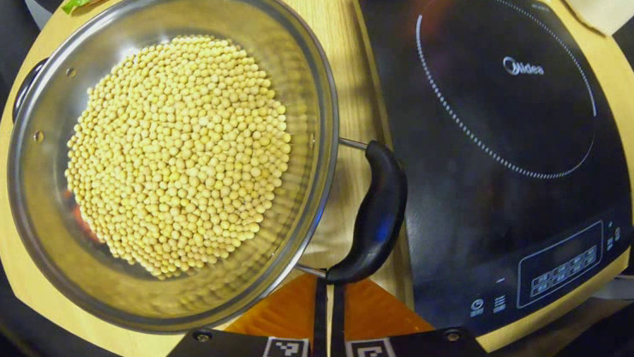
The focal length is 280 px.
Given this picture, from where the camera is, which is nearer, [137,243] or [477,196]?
[477,196]

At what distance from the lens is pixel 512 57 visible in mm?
154

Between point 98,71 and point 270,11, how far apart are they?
0.613 ft

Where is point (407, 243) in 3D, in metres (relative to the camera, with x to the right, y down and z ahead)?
(0.048, 0.041, 0.137)

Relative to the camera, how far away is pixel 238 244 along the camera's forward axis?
17.1 cm

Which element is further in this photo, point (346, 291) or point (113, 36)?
point (113, 36)

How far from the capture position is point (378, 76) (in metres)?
0.15

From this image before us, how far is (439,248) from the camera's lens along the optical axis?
0.13m

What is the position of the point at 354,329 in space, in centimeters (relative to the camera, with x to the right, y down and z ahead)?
(1.3, 6.4, 8.5)

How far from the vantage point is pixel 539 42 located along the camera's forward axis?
0.515 feet

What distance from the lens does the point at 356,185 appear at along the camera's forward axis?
0.19m

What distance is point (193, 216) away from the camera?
0.17 m

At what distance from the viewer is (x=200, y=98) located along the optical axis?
7.39 inches

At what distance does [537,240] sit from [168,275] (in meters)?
0.25

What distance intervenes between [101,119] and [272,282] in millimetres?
214

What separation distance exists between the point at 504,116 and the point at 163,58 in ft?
0.91

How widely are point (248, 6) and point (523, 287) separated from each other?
0.958ft

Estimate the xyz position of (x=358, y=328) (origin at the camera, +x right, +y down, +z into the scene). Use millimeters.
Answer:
(14, 64, 86)

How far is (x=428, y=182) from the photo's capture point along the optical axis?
0.462ft

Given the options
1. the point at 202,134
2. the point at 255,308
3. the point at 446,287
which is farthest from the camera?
the point at 202,134

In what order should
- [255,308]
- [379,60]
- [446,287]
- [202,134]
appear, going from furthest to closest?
[202,134] > [379,60] > [446,287] > [255,308]

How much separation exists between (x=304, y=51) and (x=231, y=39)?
9.1 cm
